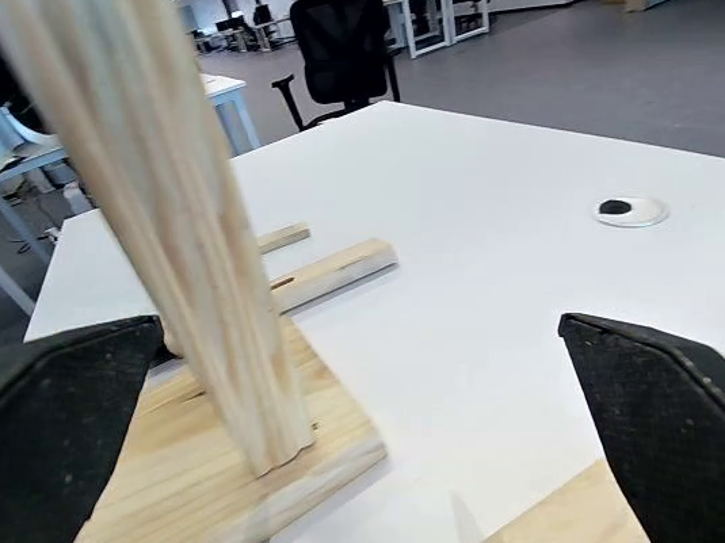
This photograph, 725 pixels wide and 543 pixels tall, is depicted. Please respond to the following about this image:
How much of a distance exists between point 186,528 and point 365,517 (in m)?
0.090

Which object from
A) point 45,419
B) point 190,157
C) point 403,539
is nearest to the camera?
point 45,419

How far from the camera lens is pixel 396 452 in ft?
0.755

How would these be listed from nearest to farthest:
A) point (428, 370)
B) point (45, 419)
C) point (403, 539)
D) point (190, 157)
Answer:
1. point (45, 419)
2. point (190, 157)
3. point (403, 539)
4. point (428, 370)

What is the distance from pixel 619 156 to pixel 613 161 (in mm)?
12

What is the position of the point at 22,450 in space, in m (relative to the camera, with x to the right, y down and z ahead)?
(-0.049, 0.026, 0.056)

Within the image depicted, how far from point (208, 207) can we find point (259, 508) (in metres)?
0.157

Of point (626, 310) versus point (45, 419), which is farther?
point (626, 310)

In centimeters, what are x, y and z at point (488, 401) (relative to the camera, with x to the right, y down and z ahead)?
(7.7, 8.0, 24.8)

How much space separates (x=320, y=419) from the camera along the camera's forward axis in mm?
237

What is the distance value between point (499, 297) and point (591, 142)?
0.305 meters

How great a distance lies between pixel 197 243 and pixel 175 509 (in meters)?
0.161

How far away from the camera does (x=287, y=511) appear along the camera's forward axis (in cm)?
20.2

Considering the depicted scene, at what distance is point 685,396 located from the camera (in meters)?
0.062

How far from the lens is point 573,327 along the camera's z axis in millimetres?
94

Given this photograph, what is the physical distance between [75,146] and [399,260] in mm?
318

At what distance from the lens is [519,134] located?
59.4 centimetres

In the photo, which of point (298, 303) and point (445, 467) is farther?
point (298, 303)

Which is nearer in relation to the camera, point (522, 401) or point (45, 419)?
point (45, 419)

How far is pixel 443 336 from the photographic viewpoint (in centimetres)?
30.5

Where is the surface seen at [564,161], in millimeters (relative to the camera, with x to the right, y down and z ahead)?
(231, -125, 494)

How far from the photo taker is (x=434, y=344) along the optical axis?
0.300m

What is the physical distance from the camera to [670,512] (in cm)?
6.3
